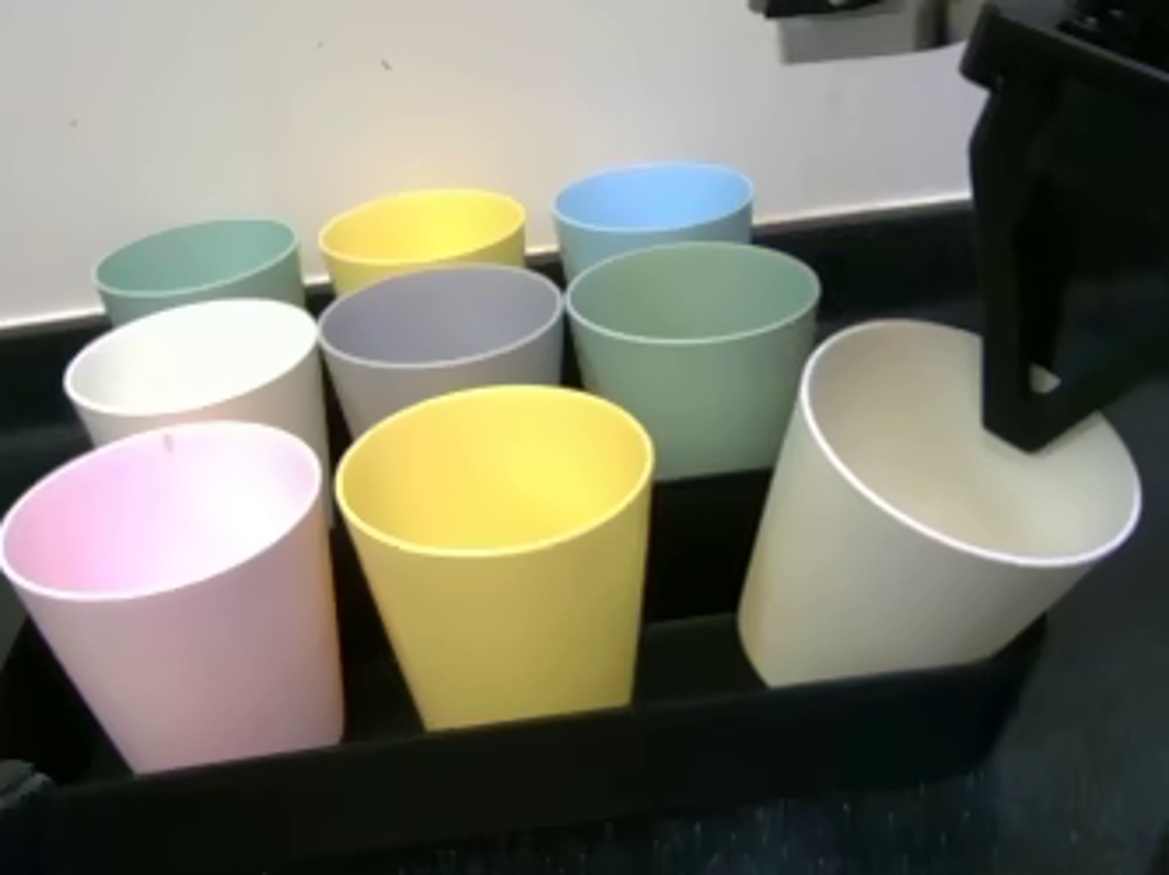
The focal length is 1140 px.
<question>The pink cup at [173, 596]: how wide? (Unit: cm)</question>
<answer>6.4 cm</answer>
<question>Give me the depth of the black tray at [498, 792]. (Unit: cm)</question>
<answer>26.6 cm</answer>
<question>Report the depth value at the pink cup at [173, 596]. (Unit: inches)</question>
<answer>9.2 in</answer>
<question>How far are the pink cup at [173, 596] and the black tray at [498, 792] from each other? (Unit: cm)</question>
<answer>8.8 cm</answer>
